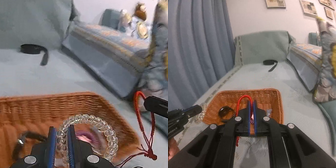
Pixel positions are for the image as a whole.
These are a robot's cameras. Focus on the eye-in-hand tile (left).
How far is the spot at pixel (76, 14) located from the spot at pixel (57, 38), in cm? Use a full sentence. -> Going straight from the spot at pixel (76, 14) to the spot at pixel (57, 38) covers 30.0 centimeters.
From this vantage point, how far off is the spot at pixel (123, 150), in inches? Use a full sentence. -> The z-distance from the camera to the spot at pixel (123, 150) is 9.2 inches.
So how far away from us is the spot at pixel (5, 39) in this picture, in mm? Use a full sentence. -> The depth of the spot at pixel (5, 39) is 882 millimeters.
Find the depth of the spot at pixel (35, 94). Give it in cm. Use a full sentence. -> Seen from the camera, the spot at pixel (35, 94) lies at a depth of 44.2 centimeters.
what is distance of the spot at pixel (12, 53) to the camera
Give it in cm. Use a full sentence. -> The spot at pixel (12, 53) has a depth from the camera of 80.5 centimeters.
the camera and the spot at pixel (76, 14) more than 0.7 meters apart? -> Yes
